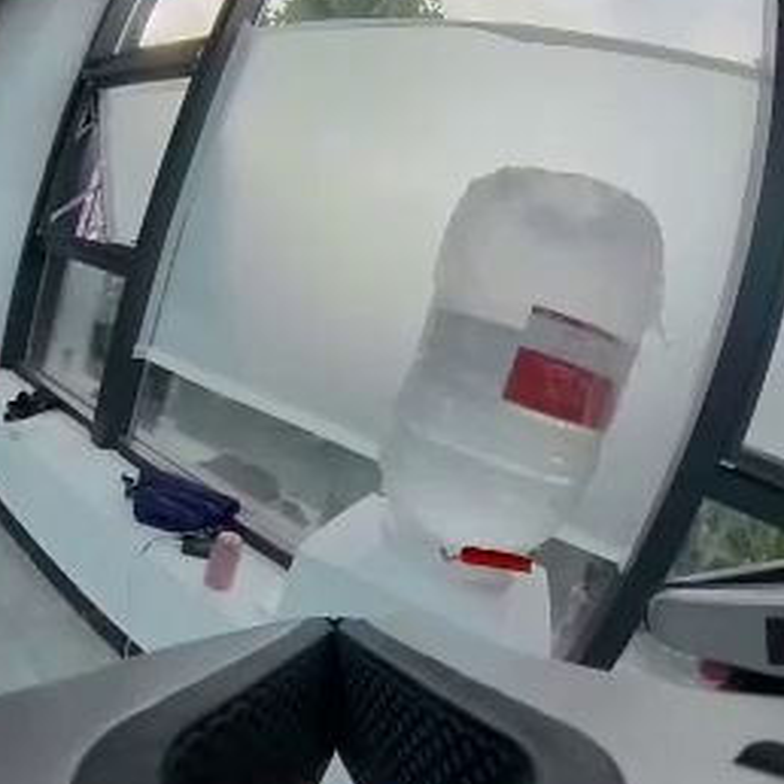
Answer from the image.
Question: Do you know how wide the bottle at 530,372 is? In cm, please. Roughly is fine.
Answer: 23 cm

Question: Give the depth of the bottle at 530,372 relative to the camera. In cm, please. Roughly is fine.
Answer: 43 cm

